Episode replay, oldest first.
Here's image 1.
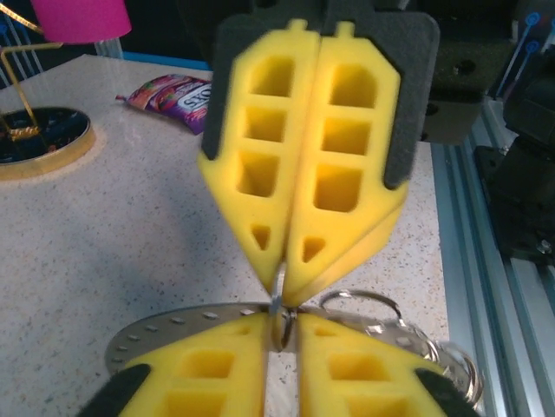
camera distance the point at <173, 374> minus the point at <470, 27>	-37 millimeters
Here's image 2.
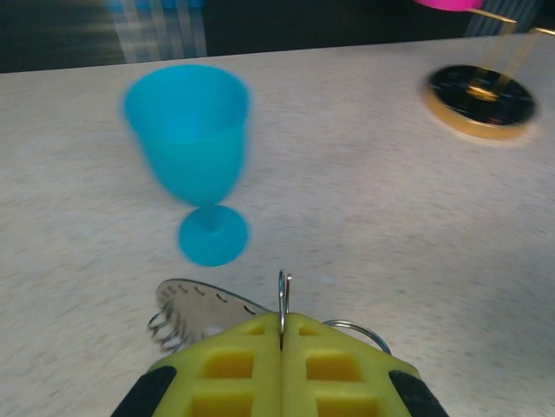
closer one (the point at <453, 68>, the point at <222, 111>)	the point at <222, 111>
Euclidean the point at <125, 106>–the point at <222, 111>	65 millimeters
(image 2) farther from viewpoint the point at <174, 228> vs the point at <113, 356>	the point at <174, 228>
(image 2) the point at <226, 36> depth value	542 millimeters
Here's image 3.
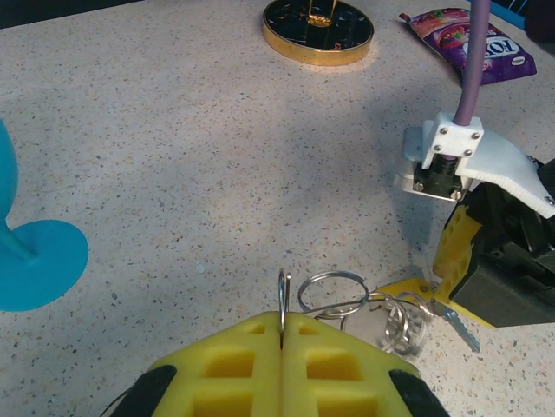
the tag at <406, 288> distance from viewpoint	267 millimeters
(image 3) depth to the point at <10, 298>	236 millimeters
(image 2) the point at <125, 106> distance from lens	217 millimeters
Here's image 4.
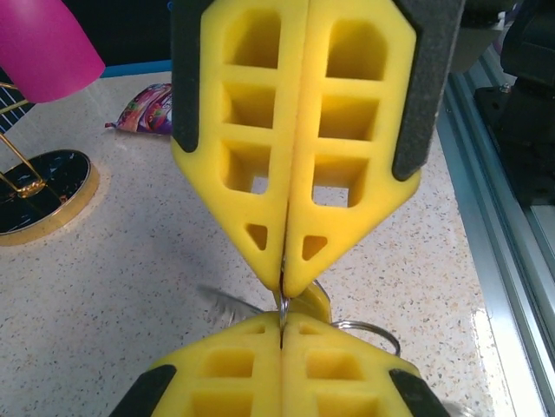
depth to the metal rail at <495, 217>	328 millimeters
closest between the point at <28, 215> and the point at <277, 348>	the point at <277, 348>
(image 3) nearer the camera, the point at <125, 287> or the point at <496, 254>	the point at <496, 254>
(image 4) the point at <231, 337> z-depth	75 millimeters
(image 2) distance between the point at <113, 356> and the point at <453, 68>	592 millimeters
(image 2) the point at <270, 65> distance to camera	549 millimeters
